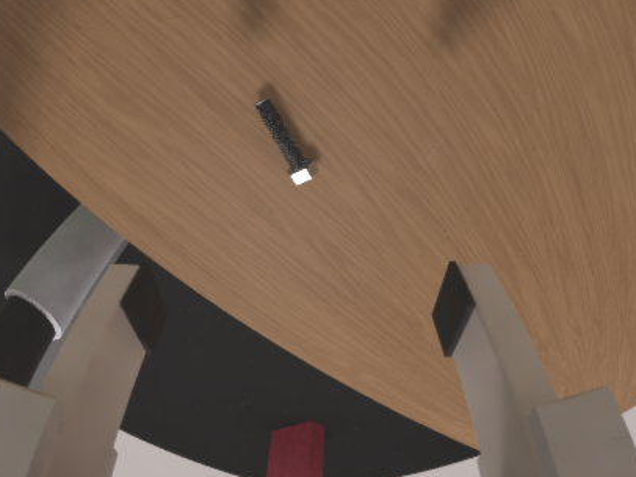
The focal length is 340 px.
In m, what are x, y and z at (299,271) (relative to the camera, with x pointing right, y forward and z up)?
(-0.013, 0.244, -0.024)

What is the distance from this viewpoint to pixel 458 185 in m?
0.20

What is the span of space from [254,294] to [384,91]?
0.18m

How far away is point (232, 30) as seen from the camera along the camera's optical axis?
14.5 cm

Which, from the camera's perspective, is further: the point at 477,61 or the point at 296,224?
the point at 296,224

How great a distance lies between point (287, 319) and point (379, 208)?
0.428ft

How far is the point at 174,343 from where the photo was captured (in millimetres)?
1806

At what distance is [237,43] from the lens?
0.490ft

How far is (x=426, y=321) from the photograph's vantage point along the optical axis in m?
0.28

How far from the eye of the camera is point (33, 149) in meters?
0.18

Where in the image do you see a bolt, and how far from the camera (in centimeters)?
(285,143), 17.2 centimeters

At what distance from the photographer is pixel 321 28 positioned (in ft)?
0.48

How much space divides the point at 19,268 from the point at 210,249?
2204mm

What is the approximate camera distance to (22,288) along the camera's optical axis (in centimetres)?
26.5

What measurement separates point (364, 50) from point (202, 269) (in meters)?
0.19

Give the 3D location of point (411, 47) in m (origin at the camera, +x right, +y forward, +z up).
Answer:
(0.049, 0.149, 0.098)
